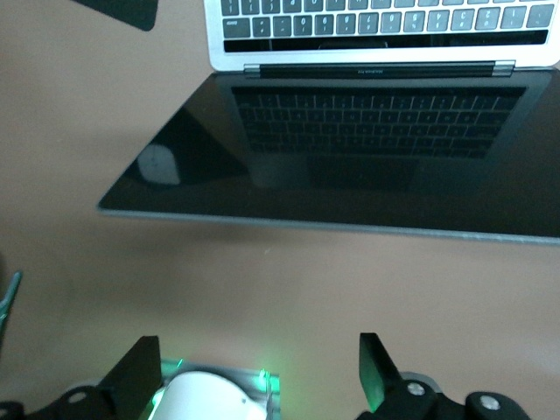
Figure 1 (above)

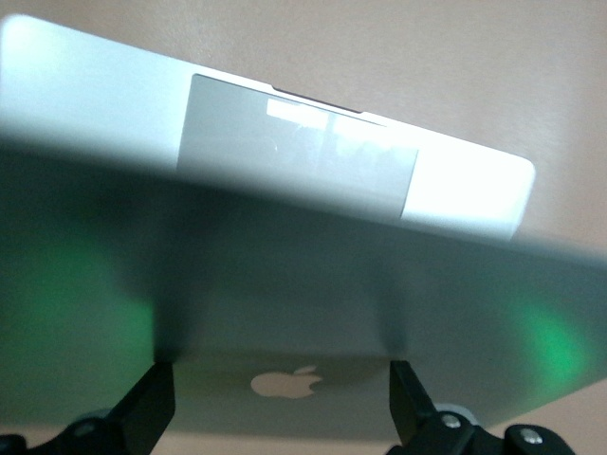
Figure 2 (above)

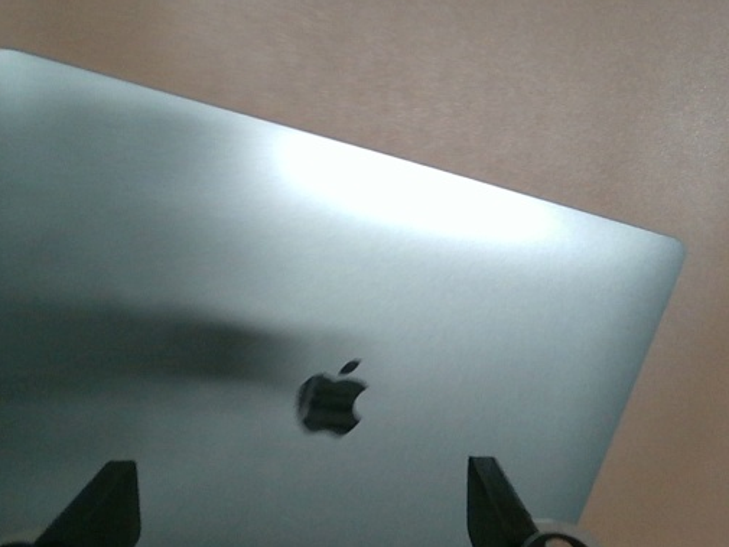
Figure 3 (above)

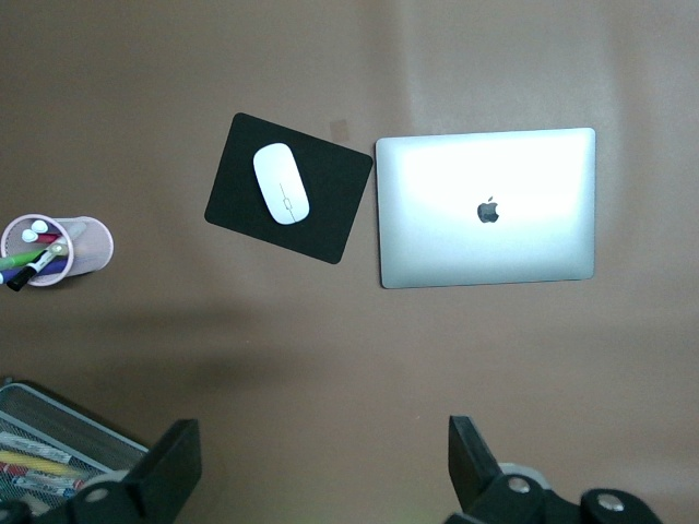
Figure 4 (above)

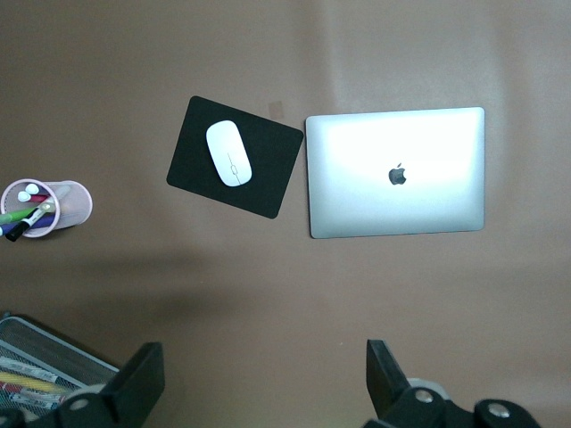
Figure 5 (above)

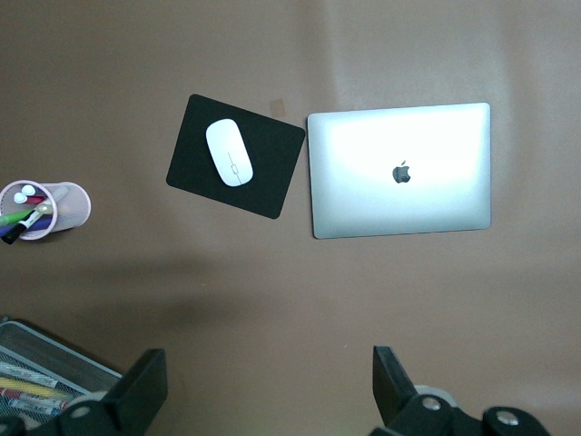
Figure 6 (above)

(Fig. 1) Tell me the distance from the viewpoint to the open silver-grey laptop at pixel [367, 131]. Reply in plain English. Estimated at 22.8cm.
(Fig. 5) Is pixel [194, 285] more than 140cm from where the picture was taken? No
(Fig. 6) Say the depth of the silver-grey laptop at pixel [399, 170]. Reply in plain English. Around 58.9cm.
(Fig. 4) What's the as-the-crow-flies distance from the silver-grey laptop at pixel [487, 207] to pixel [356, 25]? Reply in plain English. That's roughly 30.7cm.
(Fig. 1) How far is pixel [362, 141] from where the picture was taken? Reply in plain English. The camera is 22.0cm from pixel [362, 141].
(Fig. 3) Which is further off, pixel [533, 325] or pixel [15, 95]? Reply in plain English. Pixel [533, 325] is further away.
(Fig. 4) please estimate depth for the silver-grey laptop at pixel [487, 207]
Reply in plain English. I'd say 59.0cm.
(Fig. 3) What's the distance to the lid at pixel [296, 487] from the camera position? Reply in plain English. 25.6cm.
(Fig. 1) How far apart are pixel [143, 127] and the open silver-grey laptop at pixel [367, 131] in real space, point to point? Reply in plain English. They're about 25.7cm apart.
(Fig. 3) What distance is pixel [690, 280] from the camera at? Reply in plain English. The camera is 28.5cm from pixel [690, 280].
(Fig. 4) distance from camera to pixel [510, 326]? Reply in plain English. 61.4cm or so.
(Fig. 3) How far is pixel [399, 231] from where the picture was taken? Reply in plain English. It's roughly 23.5cm from the lens.
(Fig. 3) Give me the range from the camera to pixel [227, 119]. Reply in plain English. Maybe 20.7cm.
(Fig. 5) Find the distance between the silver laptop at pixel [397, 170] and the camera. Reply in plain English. 59.1cm, roughly.
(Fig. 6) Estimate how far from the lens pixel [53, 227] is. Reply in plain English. It's roughly 54.2cm from the lens.
